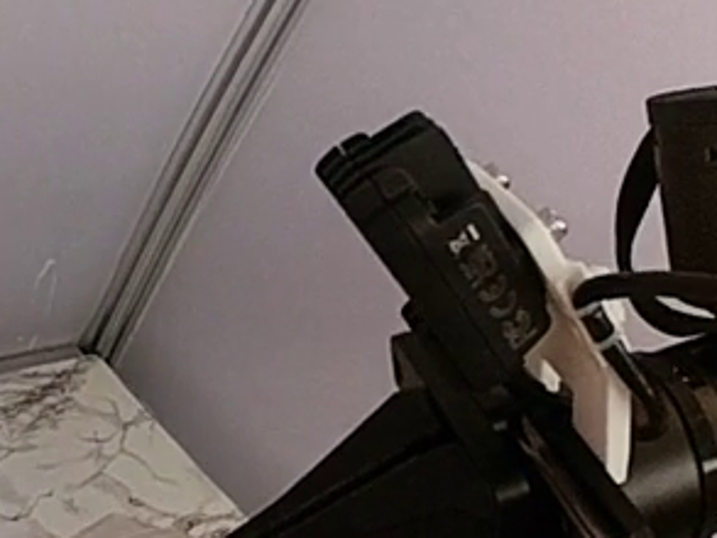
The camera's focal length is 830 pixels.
[INFO] pixel 231,204 farther than pixel 385,421 by (metres): 0.526
[INFO] pixel 13,20 farther than pixel 713,509 by (metres): 0.302
[INFO] pixel 126,191 → pixel 150,138 length (metres): 0.055
[INFO] camera depth of pixel 150,138 (metres): 0.687
[INFO] pixel 126,191 z-depth (metres): 0.707
[INFO] sensor-to-pixel 497,128 distance (metres): 0.616
